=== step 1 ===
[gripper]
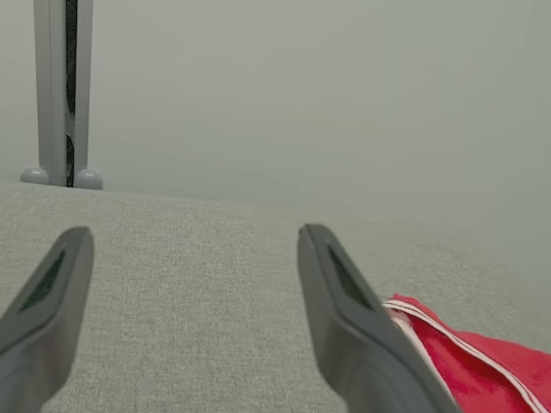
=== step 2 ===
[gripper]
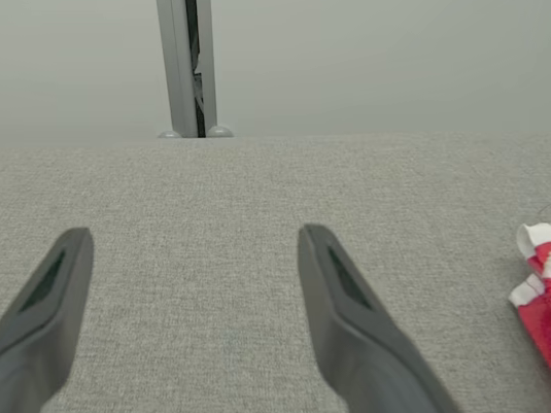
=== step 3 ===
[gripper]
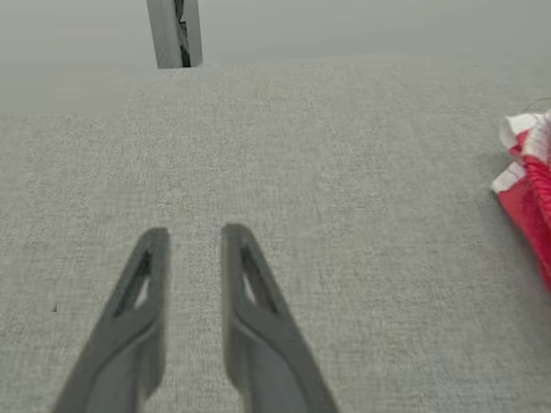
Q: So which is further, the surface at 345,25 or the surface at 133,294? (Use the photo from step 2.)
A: The surface at 345,25.
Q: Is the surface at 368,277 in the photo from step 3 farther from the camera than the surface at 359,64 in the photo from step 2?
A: No.
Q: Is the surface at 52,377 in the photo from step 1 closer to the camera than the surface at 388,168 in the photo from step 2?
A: Yes.
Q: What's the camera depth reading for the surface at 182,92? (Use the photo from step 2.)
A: 26.8 inches.
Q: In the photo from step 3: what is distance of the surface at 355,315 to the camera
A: 7.9 inches.
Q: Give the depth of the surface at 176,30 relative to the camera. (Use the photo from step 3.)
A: 26.3 inches.
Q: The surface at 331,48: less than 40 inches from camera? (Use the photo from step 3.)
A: Yes.
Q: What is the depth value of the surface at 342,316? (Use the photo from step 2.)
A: 3.3 inches.
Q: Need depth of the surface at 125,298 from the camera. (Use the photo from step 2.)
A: 9.6 inches.
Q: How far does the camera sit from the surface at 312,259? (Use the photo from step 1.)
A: 3.9 inches.
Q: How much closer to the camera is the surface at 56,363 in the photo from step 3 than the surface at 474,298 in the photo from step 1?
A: 8.2 inches.
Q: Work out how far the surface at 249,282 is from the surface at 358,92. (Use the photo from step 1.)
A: 16.9 inches.
